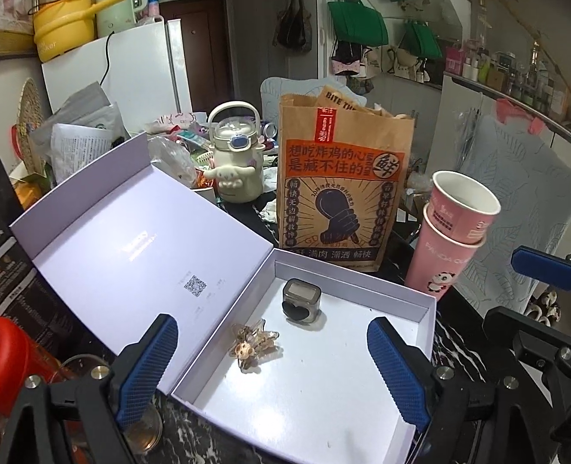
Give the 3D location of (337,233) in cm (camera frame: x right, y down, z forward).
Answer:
(6.7, 0.1, 33.7)

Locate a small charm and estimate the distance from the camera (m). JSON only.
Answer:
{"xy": [254, 343], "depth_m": 0.267}

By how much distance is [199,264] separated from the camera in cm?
28.4

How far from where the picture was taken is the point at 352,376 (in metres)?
0.26

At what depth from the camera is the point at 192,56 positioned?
9.351ft

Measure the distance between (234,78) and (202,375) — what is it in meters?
3.87

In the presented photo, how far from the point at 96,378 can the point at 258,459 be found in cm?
22.5

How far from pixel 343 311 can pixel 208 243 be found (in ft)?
0.63

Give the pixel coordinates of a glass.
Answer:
[142, 427]

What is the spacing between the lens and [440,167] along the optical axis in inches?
59.56

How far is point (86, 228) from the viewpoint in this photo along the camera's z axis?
249 mm

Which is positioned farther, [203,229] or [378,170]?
[203,229]

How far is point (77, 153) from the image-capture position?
343 millimetres

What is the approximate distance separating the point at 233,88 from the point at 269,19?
150.9 cm

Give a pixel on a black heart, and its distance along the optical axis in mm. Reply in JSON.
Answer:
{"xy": [301, 301], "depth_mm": 294}

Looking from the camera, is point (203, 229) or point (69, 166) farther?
point (69, 166)

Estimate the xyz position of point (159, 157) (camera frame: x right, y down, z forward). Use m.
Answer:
(-0.207, -0.127, 0.392)

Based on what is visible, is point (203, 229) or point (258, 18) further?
point (258, 18)

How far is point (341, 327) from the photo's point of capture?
0.31 m

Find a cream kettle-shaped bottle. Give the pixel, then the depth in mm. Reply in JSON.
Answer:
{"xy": [235, 160], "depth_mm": 445}

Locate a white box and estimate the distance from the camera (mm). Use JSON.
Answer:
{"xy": [357, 457], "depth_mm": 186}

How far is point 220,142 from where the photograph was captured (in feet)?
1.44

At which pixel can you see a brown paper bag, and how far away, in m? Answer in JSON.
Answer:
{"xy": [342, 186], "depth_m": 0.299}
